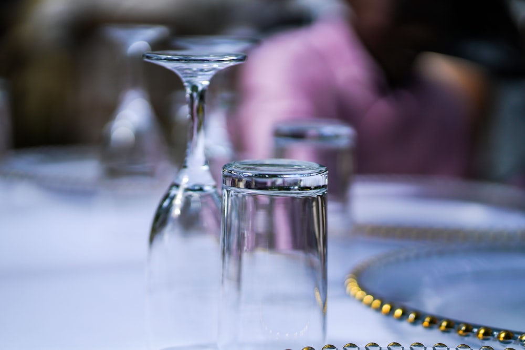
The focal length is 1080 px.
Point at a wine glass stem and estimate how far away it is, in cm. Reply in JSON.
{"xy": [196, 129], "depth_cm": 71.4}
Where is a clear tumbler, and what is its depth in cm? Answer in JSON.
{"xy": [324, 152], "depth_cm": 96.3}
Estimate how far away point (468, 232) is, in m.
0.94
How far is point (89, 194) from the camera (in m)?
1.13
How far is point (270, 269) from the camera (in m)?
0.70
